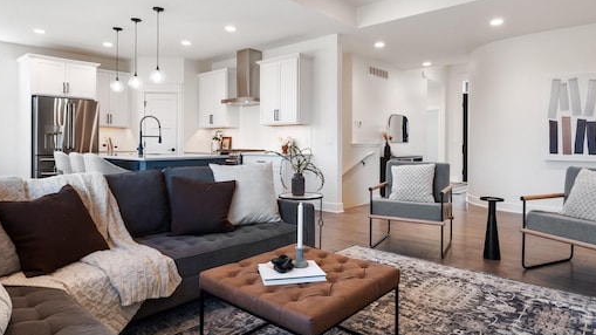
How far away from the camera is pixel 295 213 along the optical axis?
9.88 feet

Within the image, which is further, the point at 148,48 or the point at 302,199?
the point at 148,48

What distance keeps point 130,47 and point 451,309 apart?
6501mm

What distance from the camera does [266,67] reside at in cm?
630

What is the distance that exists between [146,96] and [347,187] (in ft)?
14.2

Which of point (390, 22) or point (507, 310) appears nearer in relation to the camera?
point (507, 310)

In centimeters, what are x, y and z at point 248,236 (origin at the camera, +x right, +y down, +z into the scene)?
(-34, 47, 265)

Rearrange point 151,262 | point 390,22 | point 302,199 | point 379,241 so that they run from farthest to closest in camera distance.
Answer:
point 390,22, point 379,241, point 302,199, point 151,262

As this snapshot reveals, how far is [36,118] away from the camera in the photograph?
610cm

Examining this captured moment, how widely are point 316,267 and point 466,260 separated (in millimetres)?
2143

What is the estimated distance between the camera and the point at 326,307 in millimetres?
1520

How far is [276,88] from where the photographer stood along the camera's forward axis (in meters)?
6.14

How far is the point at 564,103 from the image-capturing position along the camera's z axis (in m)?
5.17

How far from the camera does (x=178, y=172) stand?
2896mm

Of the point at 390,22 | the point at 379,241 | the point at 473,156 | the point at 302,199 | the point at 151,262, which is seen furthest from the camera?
the point at 473,156

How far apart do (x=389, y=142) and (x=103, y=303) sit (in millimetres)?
6446

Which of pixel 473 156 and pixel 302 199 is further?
pixel 473 156

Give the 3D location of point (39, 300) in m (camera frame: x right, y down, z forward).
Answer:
(-1.06, 0.54, 1.60)

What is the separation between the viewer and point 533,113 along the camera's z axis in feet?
18.1

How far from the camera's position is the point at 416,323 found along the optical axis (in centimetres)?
223

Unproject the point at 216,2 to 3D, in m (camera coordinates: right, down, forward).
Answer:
(-0.98, -1.97, 4.44)

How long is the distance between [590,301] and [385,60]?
5.63 meters

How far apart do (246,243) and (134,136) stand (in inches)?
237
